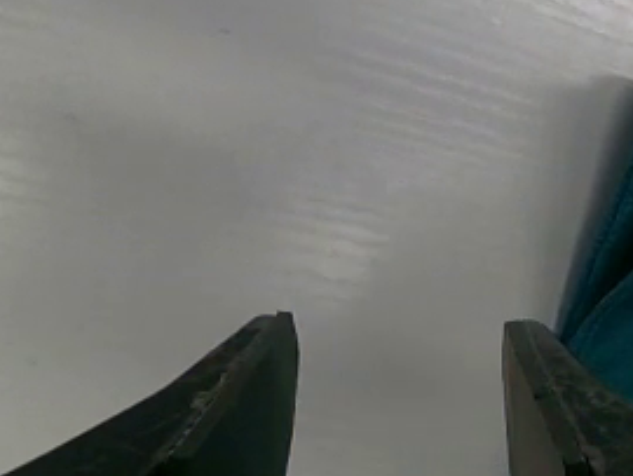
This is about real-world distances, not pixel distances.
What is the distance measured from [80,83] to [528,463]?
0.471ft

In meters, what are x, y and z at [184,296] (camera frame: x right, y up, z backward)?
(-0.032, -0.014, -0.231)

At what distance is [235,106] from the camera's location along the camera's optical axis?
0.710 ft

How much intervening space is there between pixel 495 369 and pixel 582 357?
25mm

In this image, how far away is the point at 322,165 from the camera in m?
0.23

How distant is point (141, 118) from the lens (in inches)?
8.42

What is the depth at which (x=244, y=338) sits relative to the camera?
133mm

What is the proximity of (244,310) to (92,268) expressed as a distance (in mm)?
38

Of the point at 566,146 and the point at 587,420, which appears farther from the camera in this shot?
the point at 566,146

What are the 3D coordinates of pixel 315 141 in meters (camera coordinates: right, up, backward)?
(0.000, 0.023, -0.223)

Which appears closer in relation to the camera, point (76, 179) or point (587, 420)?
point (587, 420)

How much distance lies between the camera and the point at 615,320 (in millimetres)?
248

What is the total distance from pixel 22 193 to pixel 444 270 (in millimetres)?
105

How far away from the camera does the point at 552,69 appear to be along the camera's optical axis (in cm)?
22.6

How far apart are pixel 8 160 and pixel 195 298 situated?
54 millimetres

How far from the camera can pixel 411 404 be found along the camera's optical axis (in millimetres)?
255

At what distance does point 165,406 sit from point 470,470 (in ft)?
0.59

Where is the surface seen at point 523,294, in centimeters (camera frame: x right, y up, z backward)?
(5.7, -1.6, -24.9)

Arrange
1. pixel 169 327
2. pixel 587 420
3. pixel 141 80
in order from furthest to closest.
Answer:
pixel 169 327, pixel 141 80, pixel 587 420

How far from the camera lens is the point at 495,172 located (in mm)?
234

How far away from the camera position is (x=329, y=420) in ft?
0.83

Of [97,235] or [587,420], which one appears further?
[97,235]

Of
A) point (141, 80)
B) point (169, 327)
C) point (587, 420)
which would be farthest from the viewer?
point (169, 327)
